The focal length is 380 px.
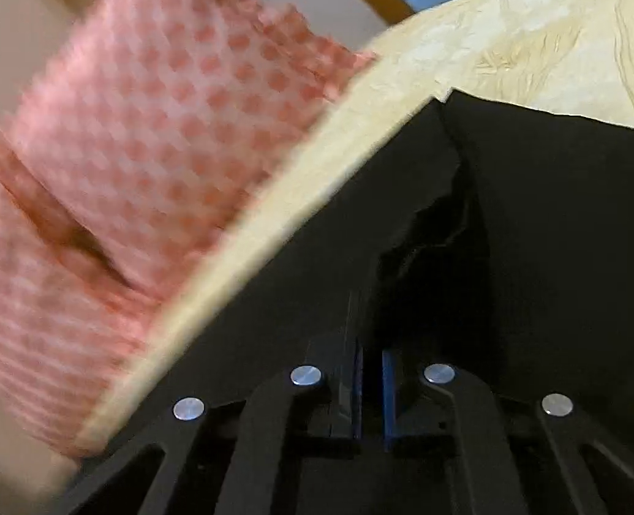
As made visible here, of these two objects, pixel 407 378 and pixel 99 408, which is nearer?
pixel 407 378

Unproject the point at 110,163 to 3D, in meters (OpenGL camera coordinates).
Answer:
(-0.252, 0.102, -0.399)

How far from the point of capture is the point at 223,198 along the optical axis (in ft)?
1.39

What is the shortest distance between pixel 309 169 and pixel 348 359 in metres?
0.26

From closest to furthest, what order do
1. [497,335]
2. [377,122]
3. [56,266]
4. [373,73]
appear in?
[497,335], [377,122], [373,73], [56,266]

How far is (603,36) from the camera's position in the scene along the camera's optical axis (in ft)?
0.39

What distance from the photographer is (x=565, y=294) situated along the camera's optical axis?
0.09 meters

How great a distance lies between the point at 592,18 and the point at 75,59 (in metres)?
0.56

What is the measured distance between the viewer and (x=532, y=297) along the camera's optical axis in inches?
3.90

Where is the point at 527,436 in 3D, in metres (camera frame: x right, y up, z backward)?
(0.041, -0.039, -0.063)

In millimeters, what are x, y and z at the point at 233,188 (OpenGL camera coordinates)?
(-96, 75, -419)

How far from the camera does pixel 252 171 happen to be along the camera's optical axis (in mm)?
415

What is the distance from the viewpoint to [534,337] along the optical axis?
9.3 centimetres

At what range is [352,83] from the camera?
1.273 feet

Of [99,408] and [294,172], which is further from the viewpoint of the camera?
[99,408]

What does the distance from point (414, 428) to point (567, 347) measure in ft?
0.17

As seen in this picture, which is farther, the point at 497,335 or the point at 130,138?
the point at 130,138

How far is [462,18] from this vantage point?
0.876ft

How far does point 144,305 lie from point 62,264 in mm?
161

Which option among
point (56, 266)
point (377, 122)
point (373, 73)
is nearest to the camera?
point (377, 122)

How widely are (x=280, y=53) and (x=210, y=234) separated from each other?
0.766ft

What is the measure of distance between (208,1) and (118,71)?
0.14 meters

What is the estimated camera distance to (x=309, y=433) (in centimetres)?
7.1
